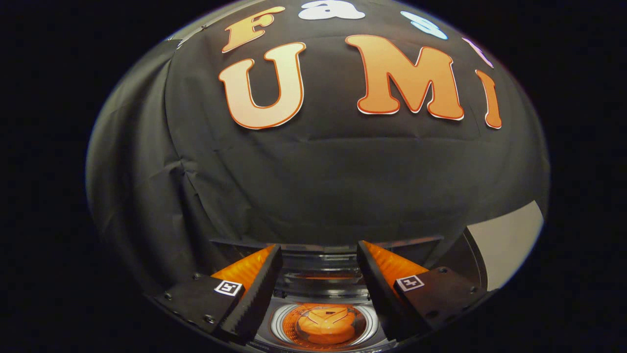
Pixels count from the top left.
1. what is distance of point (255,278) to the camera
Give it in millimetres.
85 mm
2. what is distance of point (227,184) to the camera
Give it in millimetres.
668 mm
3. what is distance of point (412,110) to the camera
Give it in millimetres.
375 mm
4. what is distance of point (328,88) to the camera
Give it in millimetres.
383 mm
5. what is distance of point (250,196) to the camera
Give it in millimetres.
694 mm
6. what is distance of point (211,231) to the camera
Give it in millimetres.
674 mm
